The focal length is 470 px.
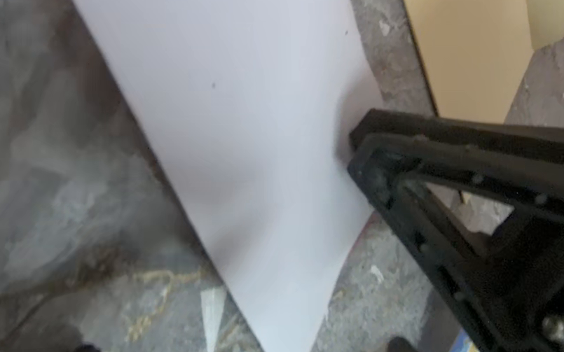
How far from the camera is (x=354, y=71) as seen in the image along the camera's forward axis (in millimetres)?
149

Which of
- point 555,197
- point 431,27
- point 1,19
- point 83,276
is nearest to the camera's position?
point 1,19

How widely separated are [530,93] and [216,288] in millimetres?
250

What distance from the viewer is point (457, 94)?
0.209 metres

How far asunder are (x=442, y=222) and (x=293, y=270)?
4.4 centimetres

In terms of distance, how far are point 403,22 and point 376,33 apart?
19mm

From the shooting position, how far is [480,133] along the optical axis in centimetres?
13.2

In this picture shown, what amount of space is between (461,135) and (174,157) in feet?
0.261

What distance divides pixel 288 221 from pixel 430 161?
0.137 ft

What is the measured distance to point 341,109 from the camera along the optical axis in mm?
147

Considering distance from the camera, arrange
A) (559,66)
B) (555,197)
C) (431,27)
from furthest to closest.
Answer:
(559,66) > (431,27) > (555,197)

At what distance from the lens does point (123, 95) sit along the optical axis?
0.090 m

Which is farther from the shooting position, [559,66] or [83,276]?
[559,66]

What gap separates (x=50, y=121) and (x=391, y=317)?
0.157 metres

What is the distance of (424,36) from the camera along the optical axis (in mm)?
177

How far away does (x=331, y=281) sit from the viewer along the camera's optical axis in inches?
6.36

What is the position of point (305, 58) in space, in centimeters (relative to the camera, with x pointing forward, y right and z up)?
(12.9, 0.6, 3.1)

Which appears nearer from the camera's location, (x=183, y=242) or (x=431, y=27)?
(x=183, y=242)

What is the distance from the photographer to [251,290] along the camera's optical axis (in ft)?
0.431

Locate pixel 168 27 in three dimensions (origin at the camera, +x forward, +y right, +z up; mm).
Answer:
(94, -24, 29)

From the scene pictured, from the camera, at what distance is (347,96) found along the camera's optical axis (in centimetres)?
14.8

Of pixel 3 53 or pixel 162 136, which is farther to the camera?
pixel 162 136

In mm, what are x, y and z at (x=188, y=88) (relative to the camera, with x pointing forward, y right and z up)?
(101, -21, 18)
